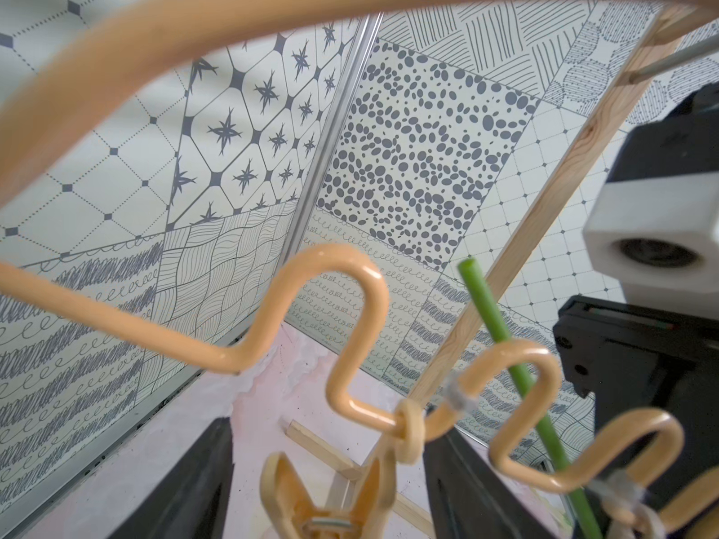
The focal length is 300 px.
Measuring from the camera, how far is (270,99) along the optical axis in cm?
40.4

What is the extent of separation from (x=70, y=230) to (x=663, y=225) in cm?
34.5

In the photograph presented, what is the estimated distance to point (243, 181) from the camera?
0.43 m

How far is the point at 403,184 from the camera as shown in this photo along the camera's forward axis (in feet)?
2.12

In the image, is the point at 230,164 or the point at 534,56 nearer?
the point at 230,164

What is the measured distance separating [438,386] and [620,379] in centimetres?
27.7

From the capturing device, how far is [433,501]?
0.09 metres

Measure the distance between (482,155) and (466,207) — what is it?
0.307 feet

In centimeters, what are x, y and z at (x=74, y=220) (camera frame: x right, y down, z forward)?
(-23.1, -3.7, 22.1)

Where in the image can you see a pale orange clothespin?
(285, 496)

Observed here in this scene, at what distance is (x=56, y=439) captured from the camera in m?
0.30

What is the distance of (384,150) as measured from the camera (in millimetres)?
637

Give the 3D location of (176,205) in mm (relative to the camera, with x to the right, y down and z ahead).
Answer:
(-207, -67, 321)

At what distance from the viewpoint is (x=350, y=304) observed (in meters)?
0.76

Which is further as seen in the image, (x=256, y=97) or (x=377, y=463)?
(x=256, y=97)

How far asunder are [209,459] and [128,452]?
0.42 metres

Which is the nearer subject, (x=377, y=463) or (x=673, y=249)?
(x=377, y=463)

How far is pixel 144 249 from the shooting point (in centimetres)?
30.4
